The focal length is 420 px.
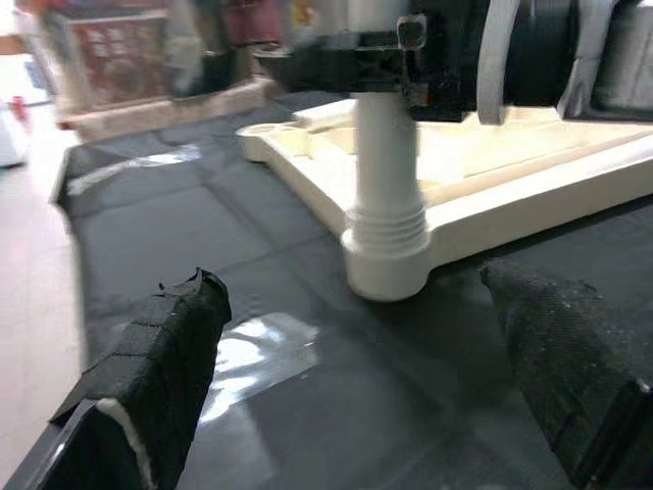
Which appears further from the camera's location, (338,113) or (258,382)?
(338,113)

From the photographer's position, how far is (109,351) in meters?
0.067

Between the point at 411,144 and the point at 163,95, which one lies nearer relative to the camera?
the point at 411,144

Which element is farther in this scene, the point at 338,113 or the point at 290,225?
the point at 338,113

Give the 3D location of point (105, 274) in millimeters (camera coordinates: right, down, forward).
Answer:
(-187, 22, 344)

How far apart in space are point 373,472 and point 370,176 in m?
0.144

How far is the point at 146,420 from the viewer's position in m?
0.064

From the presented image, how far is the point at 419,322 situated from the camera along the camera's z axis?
0.255 m

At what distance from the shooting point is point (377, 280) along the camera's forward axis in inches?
9.74

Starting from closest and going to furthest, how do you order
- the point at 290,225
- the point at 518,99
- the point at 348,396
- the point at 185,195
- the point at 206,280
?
the point at 206,280, the point at 518,99, the point at 348,396, the point at 290,225, the point at 185,195

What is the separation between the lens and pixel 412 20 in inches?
6.56

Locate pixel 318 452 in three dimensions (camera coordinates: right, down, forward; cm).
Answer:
(-0.5, 9.4, 18.9)

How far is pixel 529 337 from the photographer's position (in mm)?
84

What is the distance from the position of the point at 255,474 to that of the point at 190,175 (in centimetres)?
41.1

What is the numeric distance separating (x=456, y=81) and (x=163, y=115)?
1008 millimetres

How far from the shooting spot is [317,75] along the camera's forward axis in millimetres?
200

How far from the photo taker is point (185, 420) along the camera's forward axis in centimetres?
7.8

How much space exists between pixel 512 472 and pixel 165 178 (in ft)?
1.587

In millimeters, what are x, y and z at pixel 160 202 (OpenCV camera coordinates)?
(-188, -49, 457)

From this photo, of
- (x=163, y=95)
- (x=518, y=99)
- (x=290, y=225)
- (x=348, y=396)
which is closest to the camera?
(x=518, y=99)

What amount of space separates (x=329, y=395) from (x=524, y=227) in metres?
0.187

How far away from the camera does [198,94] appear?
1.068 meters

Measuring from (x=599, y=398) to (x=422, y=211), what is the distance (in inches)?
7.21
